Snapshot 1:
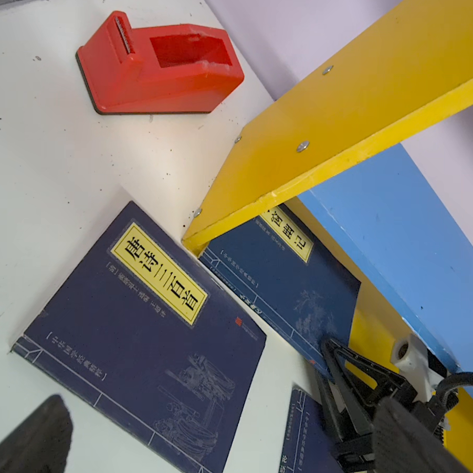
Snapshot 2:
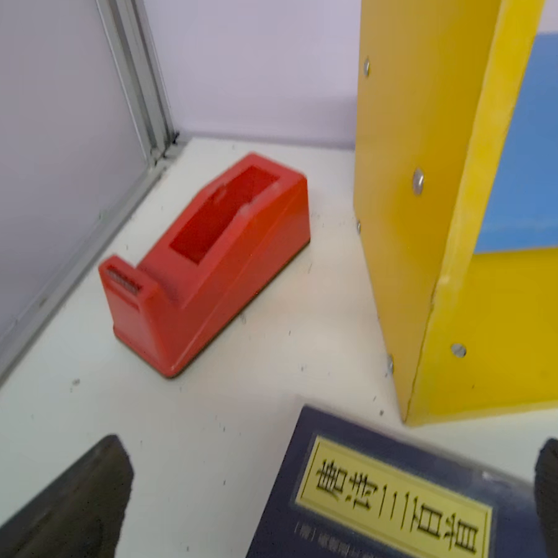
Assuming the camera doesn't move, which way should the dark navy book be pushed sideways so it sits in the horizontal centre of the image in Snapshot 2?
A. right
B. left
B
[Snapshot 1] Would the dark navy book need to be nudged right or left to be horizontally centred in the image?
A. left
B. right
B
